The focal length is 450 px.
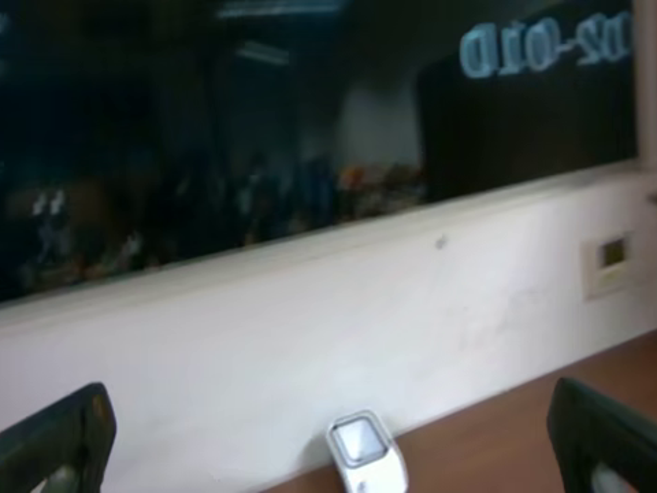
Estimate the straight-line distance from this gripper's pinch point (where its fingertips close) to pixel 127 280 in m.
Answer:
0.608

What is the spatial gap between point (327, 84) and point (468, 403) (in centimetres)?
65.2

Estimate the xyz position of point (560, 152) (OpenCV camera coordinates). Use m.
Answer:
(0.455, -0.184, 0.862)

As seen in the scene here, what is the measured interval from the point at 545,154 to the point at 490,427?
524mm

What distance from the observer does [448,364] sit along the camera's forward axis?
33.10 inches

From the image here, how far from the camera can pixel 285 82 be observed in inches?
26.18

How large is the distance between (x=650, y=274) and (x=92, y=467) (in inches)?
47.53

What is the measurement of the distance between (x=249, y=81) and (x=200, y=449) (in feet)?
1.869

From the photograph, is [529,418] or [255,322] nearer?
[255,322]

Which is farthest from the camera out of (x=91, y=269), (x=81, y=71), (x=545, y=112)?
(x=545, y=112)

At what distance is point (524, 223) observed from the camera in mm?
859

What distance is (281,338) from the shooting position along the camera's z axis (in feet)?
2.363

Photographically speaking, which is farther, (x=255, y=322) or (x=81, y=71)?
(x=255, y=322)

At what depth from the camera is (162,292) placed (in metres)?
0.650

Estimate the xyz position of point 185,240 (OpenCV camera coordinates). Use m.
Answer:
(-0.209, -0.009, 0.651)

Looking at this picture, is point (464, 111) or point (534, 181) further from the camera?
point (534, 181)

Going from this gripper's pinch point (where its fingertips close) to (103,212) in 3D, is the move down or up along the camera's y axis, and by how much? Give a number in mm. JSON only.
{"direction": "up", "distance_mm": 80}

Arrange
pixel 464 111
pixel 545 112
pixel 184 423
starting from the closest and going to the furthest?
1. pixel 184 423
2. pixel 464 111
3. pixel 545 112

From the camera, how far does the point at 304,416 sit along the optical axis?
2.469ft

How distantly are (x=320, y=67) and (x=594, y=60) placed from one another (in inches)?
22.40

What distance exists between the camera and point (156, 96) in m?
0.608

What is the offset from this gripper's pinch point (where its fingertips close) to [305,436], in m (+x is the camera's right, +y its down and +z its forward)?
(-0.039, 0.291, 0.663)

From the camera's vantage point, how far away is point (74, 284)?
2.001 feet

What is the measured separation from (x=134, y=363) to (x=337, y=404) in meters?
0.339

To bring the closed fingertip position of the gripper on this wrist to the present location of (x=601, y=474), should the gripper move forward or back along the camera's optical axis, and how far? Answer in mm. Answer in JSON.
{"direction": "back", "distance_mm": 18}

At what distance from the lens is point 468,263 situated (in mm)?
827

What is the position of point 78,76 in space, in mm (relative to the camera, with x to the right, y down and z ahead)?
(-321, -219, 571)
